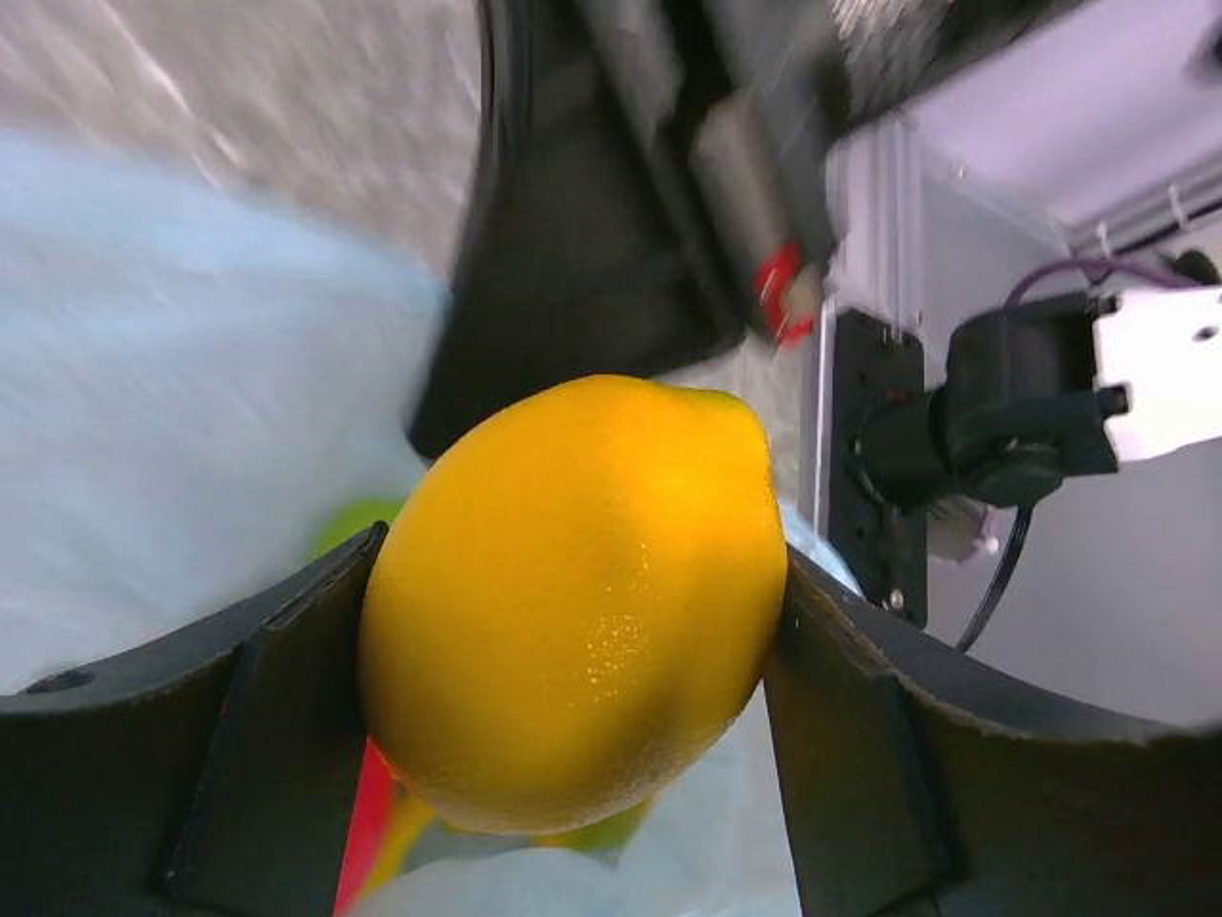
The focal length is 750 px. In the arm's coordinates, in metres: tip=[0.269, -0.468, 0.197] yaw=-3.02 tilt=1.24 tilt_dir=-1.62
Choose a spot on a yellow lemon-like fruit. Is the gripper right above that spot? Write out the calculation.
Yellow lemon-like fruit: at (575, 600)
Spot straight below the gripper: (578, 552)
Error right in the picture ≈ -0.019 m
Error up in the picture ≈ -0.016 m
Picture right, in the arm's axes = (cos(yaw), sin(yaw)) = (cos(-3.02), sin(-3.02)) = (-0.993, -0.121)
Picture up, in the arm's axes = (-sin(yaw), cos(yaw)) = (0.121, -0.993)
Move = error right · picture right + error up · picture up = -0.019 · (-0.993, -0.121) + (-0.016) · (0.121, -0.993) = (0.017, 0.018) m
Target = tip + move = (0.269, -0.468) + (0.017, 0.018) = (0.286, -0.450) m
Length of the move = √(0.017² + 0.018²) = 0.025 m
Lined up (within 0.02 m)? 0.025 ≥ 0.02, so no
